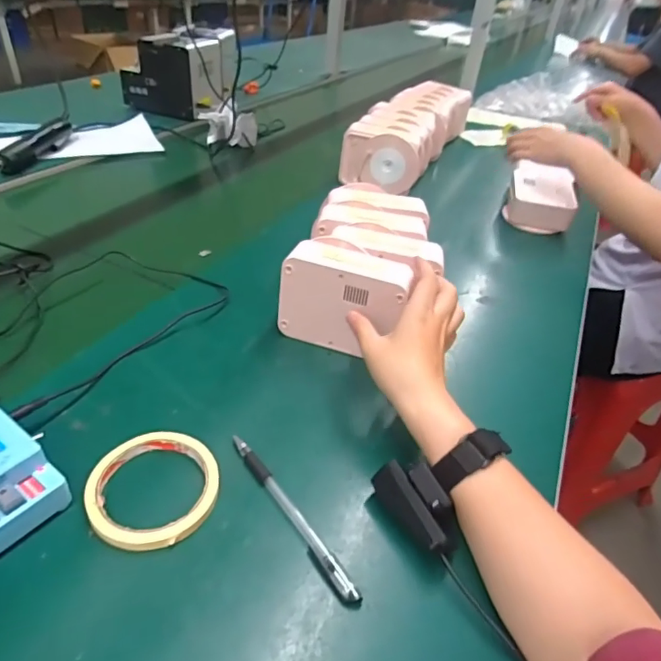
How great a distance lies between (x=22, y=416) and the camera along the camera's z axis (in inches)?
15.21

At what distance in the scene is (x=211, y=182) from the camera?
37.89 inches

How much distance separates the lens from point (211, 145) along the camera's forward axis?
1.012m

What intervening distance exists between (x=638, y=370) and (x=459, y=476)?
2.423 ft

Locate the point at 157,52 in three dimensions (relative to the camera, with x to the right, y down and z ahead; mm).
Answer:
(-353, -565, 1011)

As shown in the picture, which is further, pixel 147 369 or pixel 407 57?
pixel 407 57

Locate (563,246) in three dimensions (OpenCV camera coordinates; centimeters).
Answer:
(36.9, -13.3, 78.8)

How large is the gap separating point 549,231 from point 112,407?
0.707m

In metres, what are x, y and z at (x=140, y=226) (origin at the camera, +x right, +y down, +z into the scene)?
(-0.285, -0.157, 0.746)

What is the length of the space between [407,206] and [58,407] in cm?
43.0

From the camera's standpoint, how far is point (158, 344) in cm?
50.2

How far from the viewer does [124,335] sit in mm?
511

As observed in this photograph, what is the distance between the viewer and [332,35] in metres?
1.533

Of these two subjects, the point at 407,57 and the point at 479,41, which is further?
the point at 407,57

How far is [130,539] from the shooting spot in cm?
33.7

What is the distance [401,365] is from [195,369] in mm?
202

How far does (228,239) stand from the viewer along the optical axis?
707mm

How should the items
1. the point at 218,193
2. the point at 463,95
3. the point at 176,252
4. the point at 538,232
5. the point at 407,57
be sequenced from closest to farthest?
the point at 176,252
the point at 538,232
the point at 218,193
the point at 463,95
the point at 407,57

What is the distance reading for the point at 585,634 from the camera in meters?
0.289

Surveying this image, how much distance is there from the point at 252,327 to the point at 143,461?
7.39 inches

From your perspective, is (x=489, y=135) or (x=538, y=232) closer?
(x=538, y=232)

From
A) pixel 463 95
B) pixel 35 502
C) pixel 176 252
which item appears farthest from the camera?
pixel 463 95

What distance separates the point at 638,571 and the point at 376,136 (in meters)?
1.256
